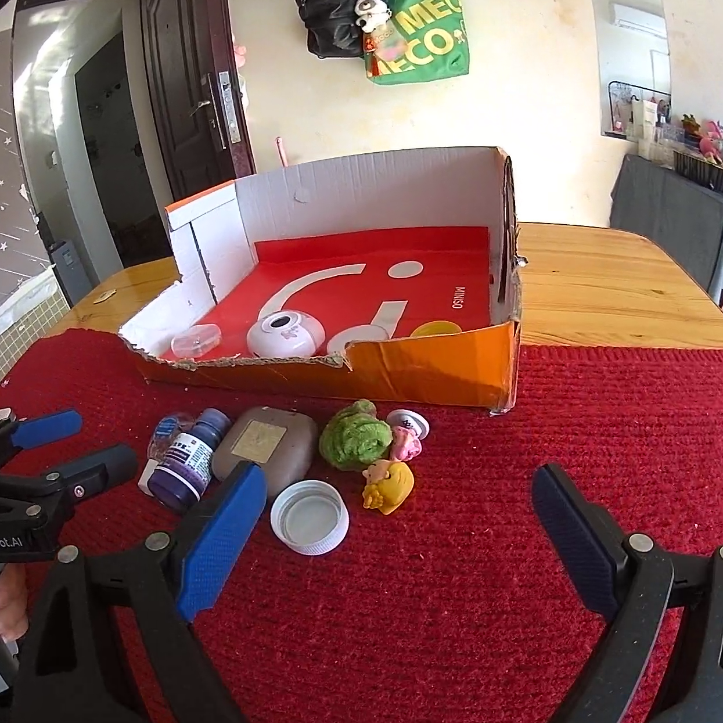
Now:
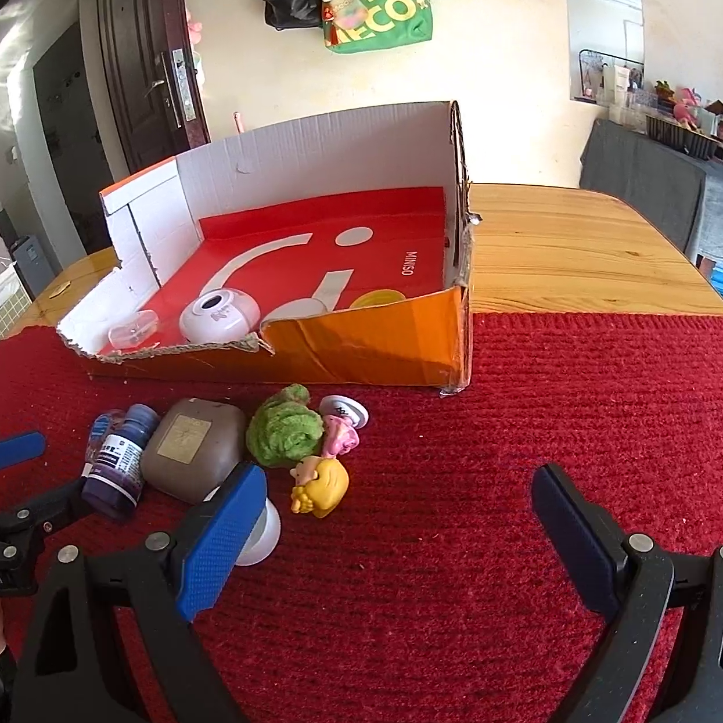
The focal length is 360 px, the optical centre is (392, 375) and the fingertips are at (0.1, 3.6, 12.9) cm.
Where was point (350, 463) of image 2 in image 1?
[413, 468]
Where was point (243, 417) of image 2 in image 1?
[315, 425]
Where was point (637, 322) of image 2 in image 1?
[659, 355]
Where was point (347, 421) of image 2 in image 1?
[412, 432]
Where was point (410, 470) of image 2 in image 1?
[465, 475]
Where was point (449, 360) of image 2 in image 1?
[501, 384]
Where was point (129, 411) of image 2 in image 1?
[202, 414]
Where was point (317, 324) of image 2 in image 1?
[396, 347]
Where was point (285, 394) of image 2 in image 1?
[357, 406]
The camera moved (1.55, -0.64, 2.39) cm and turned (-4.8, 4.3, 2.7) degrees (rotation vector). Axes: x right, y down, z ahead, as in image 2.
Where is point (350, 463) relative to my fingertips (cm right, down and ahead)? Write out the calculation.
Same point in image 1: (413, 468)
Lens distortion: too large to triangulate
Depth ≈ 14.2 cm
Right of the camera = (x − centre x) × depth ÷ focal length = (350 − 392) × 14.2 ÷ 360 = -1.7 cm
Down from the camera = (y − centre y) × depth ÷ focal length = (463 − 375) × 14.2 ÷ 360 = 3.5 cm
Offset = (right, down, depth) − fingertips = (-1.7, 3.5, 14.2) − (0.1, 3.6, 12.9) = (-1.8, -0.1, 1.3) cm
Between the fingers? maybe
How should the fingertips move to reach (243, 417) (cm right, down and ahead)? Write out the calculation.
Same point in image 1: (315, 425)
Lens distortion: too large to triangulate
Depth ≈ 15.3 cm
Right of the camera ≈ -6.8 cm
Down from the camera ≈ 1.9 cm
Offset = (right, down, depth) − fingertips = (-6.8, 1.9, 15.3) − (0.1, 3.6, 12.9) = (-6.9, -1.7, 2.4) cm
Between the fingers? no
